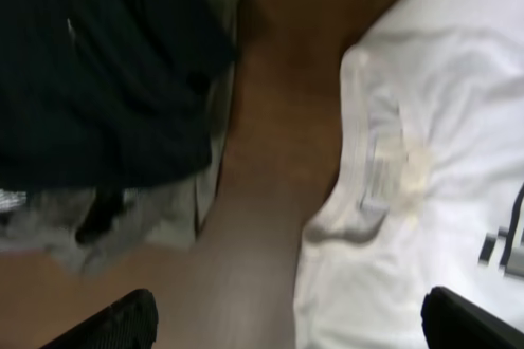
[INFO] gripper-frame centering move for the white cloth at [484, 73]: 16 cm to the right, then 3 cm up
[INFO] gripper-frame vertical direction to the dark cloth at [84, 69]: up
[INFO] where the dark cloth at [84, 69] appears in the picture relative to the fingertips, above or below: above
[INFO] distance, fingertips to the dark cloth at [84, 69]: 19 cm
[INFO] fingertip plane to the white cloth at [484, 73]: 23 cm
